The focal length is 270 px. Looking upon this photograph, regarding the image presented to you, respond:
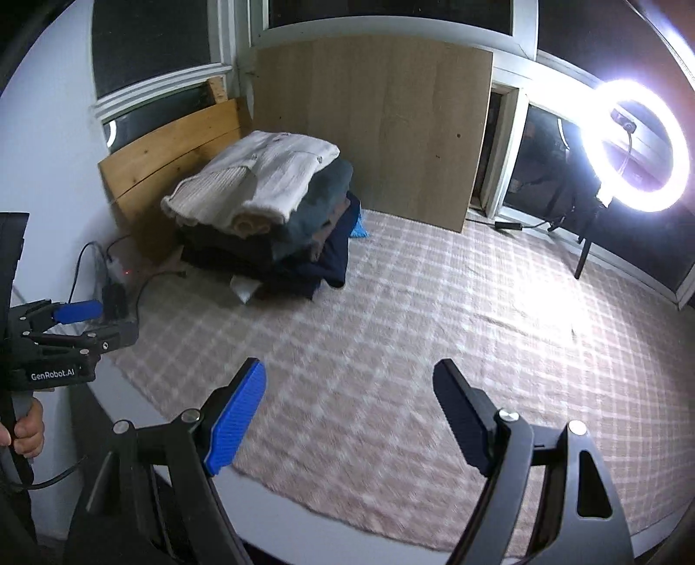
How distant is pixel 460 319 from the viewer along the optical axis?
379mm

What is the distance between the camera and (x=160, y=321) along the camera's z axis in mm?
383

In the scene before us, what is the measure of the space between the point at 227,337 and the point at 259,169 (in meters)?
0.259

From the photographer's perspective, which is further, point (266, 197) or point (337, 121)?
point (337, 121)

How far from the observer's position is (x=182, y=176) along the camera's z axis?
50.3cm

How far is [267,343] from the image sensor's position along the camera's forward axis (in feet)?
1.177

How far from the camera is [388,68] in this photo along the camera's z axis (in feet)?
1.264

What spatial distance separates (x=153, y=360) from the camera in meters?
0.330

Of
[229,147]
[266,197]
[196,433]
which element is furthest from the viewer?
[229,147]

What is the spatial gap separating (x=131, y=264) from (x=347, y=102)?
0.576m

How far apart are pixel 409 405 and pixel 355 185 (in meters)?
0.467

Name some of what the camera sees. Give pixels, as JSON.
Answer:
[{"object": "lit ring light", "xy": [634, 146]}]

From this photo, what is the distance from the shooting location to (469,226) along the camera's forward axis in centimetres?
55.1

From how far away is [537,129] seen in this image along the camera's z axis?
16.37 inches

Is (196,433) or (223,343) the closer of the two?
(196,433)

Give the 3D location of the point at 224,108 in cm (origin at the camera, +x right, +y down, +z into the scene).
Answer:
(-32.8, -48.2, 53.7)

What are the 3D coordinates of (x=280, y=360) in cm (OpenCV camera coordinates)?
(-9.0, 9.2, 33.9)

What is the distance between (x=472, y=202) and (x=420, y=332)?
1.407 feet
